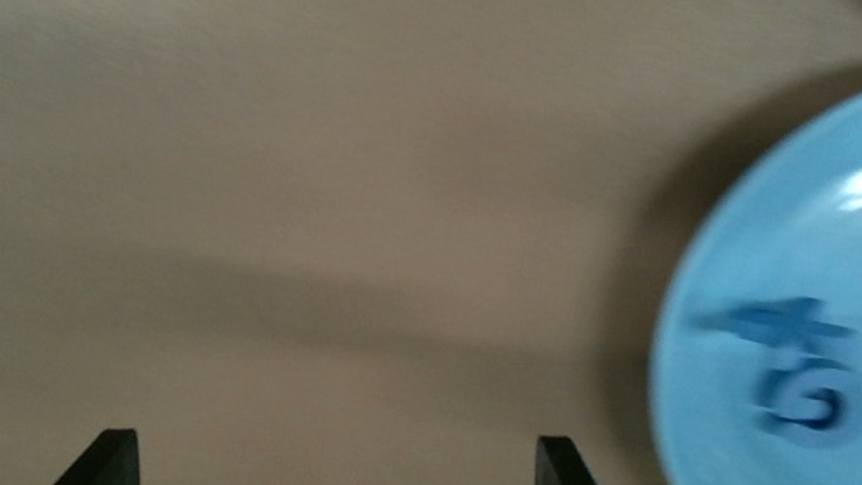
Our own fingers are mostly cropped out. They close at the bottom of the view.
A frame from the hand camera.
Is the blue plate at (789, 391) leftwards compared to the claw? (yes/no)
no

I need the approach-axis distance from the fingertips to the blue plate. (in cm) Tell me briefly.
6.8 cm from the fingertips.

